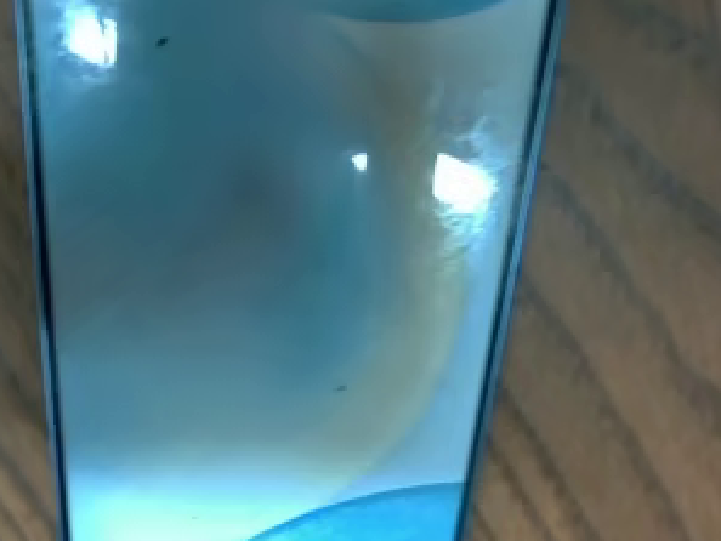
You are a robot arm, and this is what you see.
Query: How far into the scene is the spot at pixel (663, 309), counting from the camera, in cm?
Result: Looks like 15.4cm.
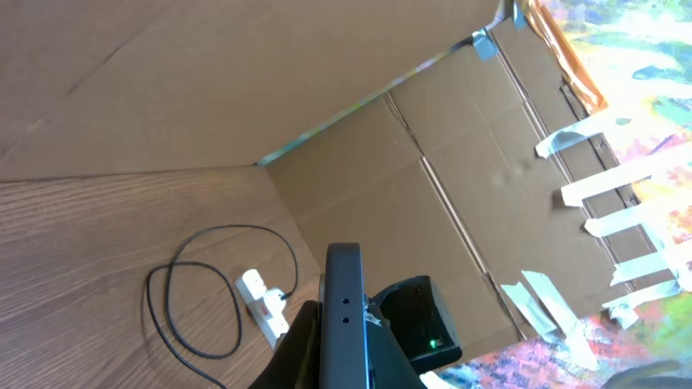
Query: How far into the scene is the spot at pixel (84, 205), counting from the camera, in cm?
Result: Looks like 51.3cm.
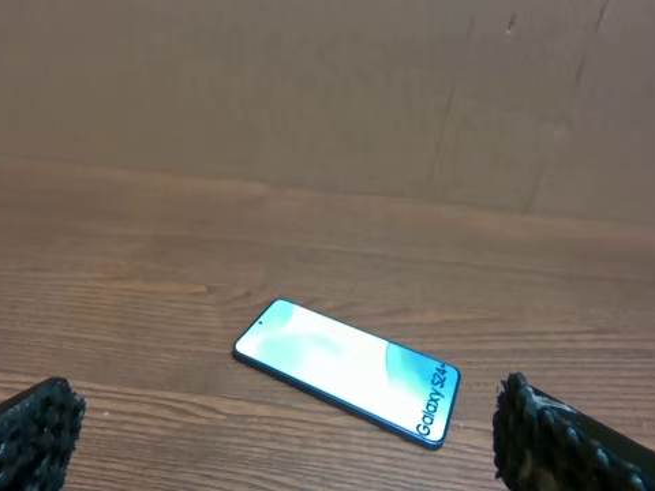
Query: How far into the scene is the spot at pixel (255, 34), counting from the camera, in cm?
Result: Looks like 52.9cm.
